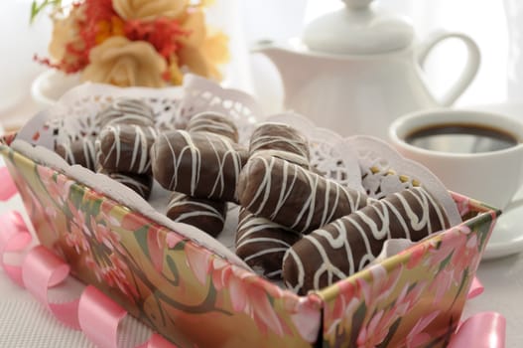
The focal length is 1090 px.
Operator: In the real world, how long is the cream colored rose at (125,64)? A rough figure will do.
Robot: Approximately 6cm.
Operator: Roughly how long would you say the black coffee in cup is? A rough figure will do.
Robot: Approximately 7cm.
Operator: How distant is the chocolate glazed cookie at (360,238) from the pile of chocolate cookies at (264,192)? A rough figure will do.
Robot: Approximately 5cm.
Operator: How far is the pile of chocolate cookies from where the picture was taken? A rough figure will do.
Robot: Approximately 53cm.
